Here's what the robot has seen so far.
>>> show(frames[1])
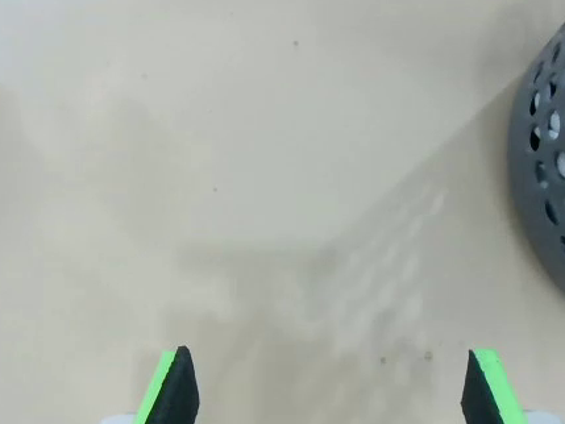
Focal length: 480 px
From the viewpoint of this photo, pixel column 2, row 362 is 0.228 m away.
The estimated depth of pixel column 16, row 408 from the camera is 0.225 m.
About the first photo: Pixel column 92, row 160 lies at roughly 0.249 m from the camera.
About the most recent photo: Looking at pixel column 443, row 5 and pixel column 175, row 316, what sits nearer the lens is pixel column 175, row 316.
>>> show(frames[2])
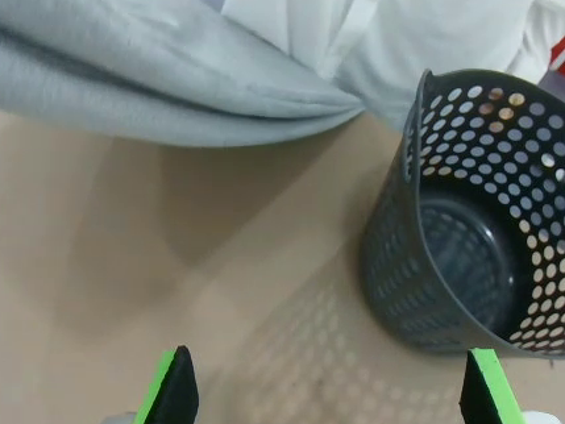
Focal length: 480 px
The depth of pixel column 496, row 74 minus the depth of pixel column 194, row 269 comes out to -0.104 m.
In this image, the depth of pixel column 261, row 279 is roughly 0.480 m.
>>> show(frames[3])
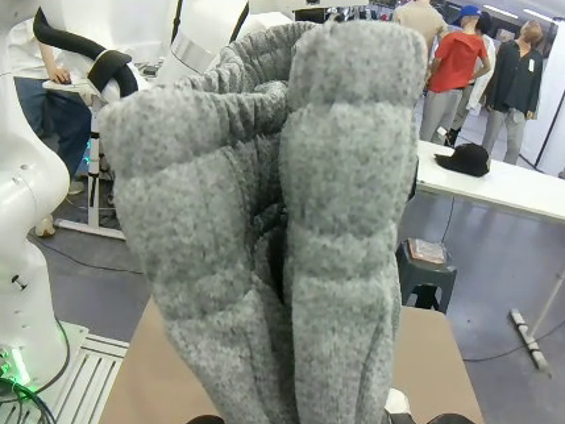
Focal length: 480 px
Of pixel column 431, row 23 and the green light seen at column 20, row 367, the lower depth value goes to the green light seen at column 20, row 367.
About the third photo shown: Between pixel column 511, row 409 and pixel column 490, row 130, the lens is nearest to pixel column 511, row 409.
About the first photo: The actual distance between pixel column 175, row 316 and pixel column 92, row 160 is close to 0.096 m.
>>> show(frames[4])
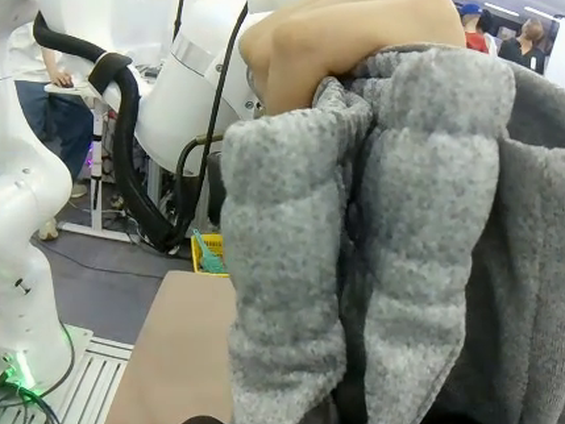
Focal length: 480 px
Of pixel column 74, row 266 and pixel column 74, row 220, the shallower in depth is pixel column 74, row 266.
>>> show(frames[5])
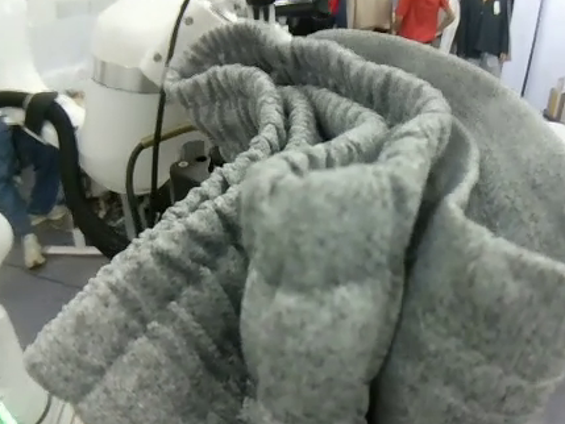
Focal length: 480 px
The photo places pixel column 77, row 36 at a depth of 2.331 m.
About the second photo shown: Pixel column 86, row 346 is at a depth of 0.431 m.
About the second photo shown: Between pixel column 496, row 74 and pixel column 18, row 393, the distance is 0.536 m.
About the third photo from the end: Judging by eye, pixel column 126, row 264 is 2.443 m from the camera.
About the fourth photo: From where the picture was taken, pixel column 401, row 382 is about 0.074 m away.
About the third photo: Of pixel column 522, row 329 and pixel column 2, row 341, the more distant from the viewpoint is pixel column 522, row 329.
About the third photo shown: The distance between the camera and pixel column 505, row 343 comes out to 2.270 m.
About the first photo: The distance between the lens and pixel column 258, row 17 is 0.270 m.
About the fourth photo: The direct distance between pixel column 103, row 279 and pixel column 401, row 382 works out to 2.444 m.
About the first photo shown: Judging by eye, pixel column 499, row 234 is 0.259 m from the camera.
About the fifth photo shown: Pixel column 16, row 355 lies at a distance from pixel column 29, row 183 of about 2.296 m.
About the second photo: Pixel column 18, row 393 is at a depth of 0.401 m.
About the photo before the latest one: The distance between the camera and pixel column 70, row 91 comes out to 2.331 m.
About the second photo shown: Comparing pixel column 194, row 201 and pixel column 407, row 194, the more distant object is pixel column 194, row 201.
